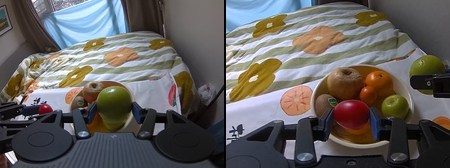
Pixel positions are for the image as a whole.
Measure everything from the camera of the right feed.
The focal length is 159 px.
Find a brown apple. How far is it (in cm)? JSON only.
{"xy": [344, 82], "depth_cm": 28.7}
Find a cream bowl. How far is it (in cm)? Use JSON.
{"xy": [320, 85], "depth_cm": 32.9}
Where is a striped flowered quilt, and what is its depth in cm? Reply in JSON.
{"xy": [295, 38], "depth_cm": 86.3}
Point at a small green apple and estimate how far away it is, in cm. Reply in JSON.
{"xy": [394, 106], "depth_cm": 26.4}
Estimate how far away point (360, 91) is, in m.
0.289
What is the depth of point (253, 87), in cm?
59.3
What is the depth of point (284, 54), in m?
0.753
